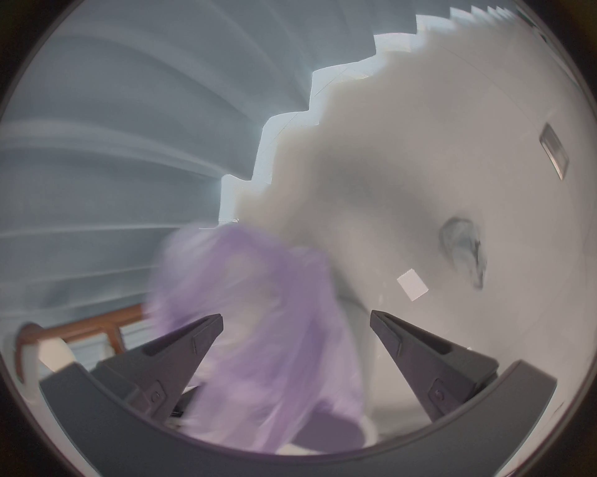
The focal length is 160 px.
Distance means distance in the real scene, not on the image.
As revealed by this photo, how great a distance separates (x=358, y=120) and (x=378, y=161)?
10.1 centimetres

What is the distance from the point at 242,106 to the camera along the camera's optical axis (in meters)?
0.27

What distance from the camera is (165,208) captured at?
0.31 meters

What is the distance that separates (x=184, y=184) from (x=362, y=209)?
411 millimetres

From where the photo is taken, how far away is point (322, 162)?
1.064ft

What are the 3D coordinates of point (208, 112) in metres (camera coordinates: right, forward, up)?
(-0.163, 0.224, 0.229)

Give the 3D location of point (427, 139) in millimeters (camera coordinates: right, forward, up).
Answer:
(239, 219, 183)

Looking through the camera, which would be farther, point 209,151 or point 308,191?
point 308,191

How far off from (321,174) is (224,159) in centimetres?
20.8

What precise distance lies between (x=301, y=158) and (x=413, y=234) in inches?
11.18

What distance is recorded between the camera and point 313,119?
12.62 inches

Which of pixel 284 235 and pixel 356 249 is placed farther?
pixel 284 235

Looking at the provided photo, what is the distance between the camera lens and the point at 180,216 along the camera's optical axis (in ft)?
1.13

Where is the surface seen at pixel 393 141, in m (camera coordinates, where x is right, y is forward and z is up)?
(0.180, 0.251, 0.186)

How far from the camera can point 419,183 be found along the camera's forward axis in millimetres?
240

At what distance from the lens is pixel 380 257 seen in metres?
0.29

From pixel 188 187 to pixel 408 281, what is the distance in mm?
533

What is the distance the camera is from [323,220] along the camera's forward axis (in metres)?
0.34

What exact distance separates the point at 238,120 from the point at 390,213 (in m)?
0.36

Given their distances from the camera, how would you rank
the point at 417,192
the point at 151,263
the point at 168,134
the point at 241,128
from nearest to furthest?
the point at 168,134 < the point at 417,192 < the point at 241,128 < the point at 151,263

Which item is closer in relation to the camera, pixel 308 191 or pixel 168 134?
pixel 168 134

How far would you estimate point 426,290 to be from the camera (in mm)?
249

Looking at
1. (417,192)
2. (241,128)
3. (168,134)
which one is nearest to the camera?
(168,134)
